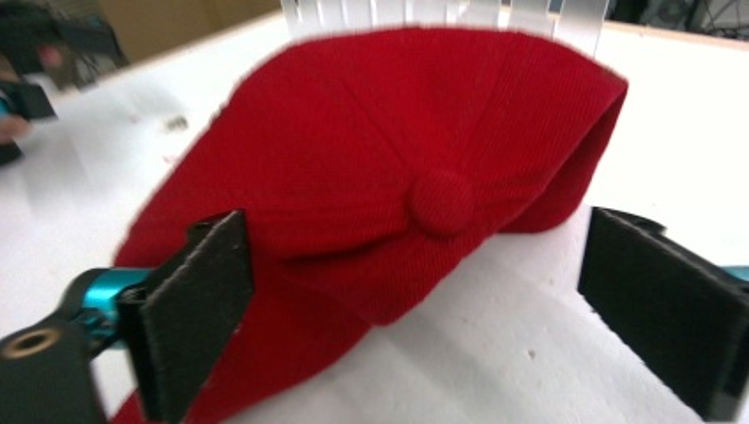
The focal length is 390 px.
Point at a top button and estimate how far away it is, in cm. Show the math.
Position in the image: (440, 202)
Opposite edges: (441, 170), (441, 235)
Span in pixels = 235 - 170 = 65 px
Real span ≈ 1.7 cm
Distance from the camera = focal length · real span / span in pixels = 390 · 1.7 / 65 = 10.2 cm
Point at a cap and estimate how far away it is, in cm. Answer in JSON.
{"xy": [407, 140], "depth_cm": 10.6}
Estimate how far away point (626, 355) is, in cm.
14.0
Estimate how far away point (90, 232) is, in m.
0.236
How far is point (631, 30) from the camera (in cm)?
33.5
